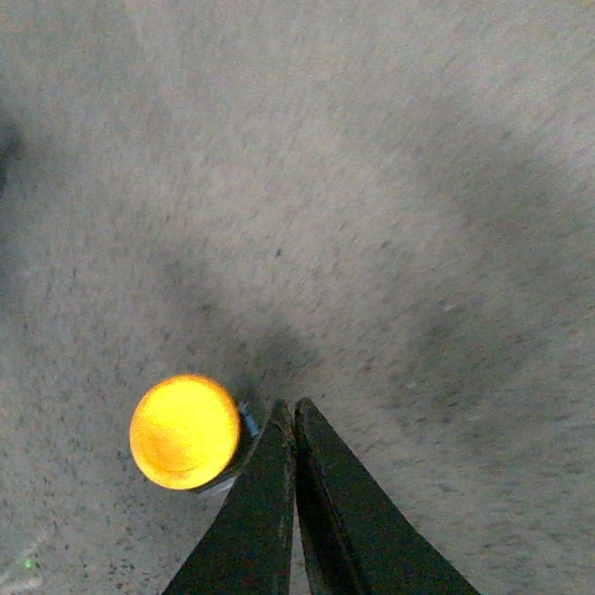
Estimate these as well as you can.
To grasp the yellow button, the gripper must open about 0.037 m.
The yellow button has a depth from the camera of 0.165 m.
